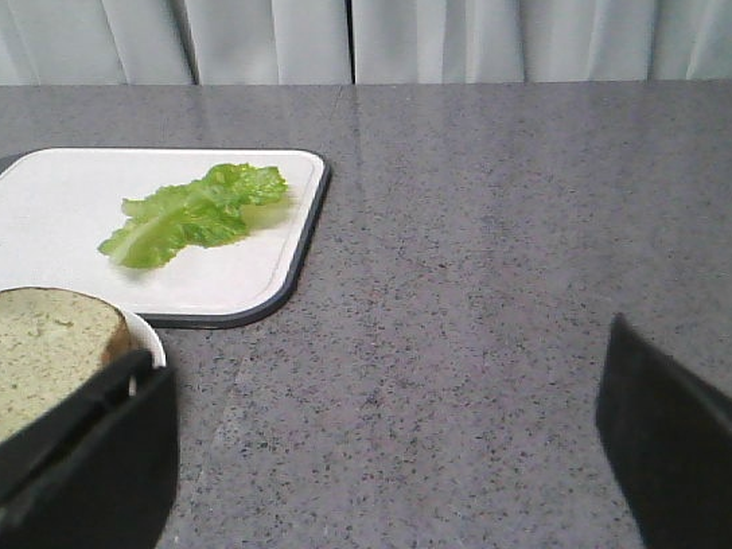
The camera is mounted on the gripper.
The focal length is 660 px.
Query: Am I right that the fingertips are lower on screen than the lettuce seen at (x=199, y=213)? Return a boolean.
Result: True.
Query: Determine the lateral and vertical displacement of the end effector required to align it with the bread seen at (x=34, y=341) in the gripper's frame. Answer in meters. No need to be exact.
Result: 0.19m left, then 0.12m down.
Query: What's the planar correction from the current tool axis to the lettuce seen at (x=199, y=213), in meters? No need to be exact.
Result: 0.14m left, then 0.11m down.
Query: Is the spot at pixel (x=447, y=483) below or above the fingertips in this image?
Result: Below.
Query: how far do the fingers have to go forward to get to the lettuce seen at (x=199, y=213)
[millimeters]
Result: 387mm.
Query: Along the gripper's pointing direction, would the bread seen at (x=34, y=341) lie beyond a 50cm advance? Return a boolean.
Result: False
